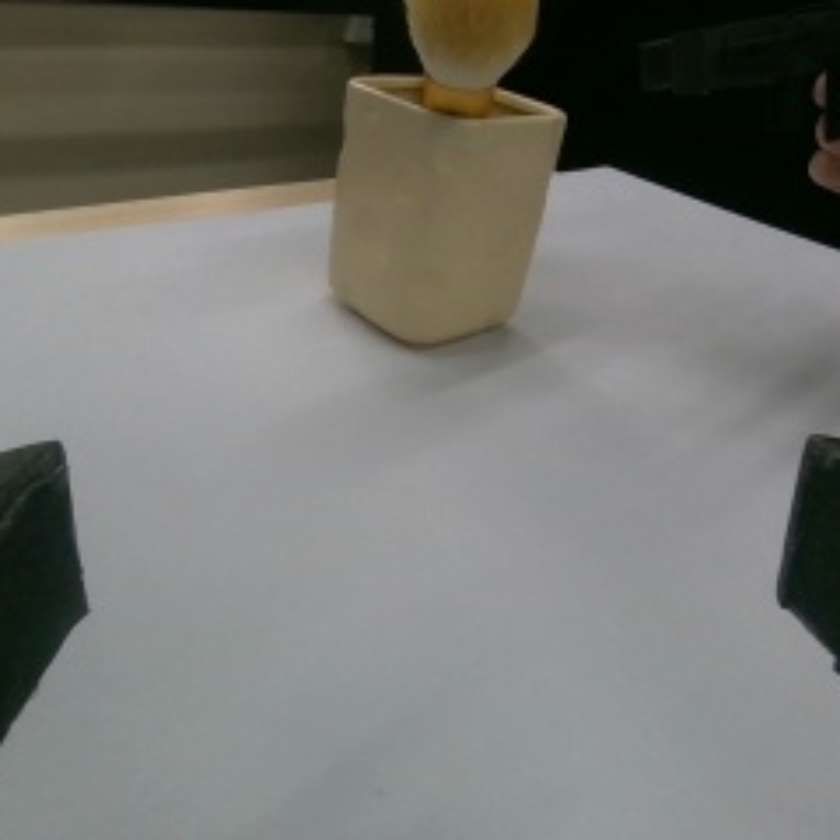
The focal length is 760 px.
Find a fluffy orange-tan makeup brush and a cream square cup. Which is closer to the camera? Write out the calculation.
Fluffy orange-tan makeup brush: at (470, 47), depth ≈ 27.8 cm
Cream square cup: at (442, 176), depth ≈ 31.6 cm
Depths: 27.8 < 31.6
Closer: fluffy orange-tan makeup brush
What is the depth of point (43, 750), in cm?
17.8
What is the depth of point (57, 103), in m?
1.430
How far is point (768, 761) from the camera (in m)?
0.200
